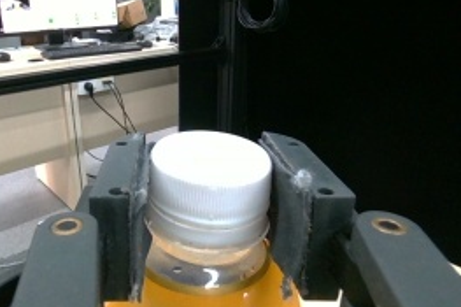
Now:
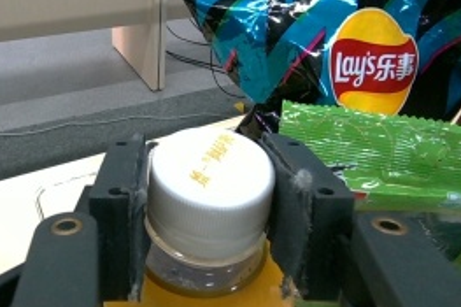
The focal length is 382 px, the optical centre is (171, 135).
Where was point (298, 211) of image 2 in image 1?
on the gripper
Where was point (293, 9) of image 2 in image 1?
hidden
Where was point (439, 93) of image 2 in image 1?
hidden
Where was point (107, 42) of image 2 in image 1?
[31, 175]
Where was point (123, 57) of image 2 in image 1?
[48, 187]
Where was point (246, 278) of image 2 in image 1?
moved
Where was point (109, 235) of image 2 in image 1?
on the gripper
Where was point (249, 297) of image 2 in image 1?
moved
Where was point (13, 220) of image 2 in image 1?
out of view
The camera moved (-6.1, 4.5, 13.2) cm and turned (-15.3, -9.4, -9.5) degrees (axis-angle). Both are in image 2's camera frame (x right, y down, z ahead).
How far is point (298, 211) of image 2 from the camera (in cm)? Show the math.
Same point in image 1: it moves with the camera, so can't triangulate
Depth by eye ≈ 7.9 cm
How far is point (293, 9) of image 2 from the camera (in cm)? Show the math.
Same point in image 1: hidden, so can't triangulate
Depth by eye ≈ 18.0 cm
